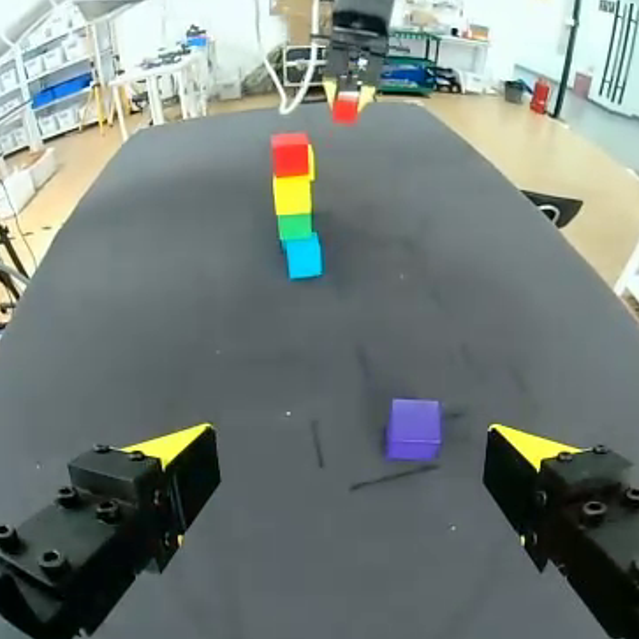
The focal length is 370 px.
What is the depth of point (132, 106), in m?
3.21
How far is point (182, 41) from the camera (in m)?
2.58
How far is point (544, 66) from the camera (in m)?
3.37
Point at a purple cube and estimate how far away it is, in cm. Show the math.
Pixel: (416, 428)
Edges: (385, 428), (442, 433)
Span in the image = sqrt((442 - 385)**2 + (433 - 428)**2) = 57 px
Physical span ~ 3.3 cm
Depth = focal length * physical span / span in the image = 370 * 3.3 / 57 = 21.4 cm
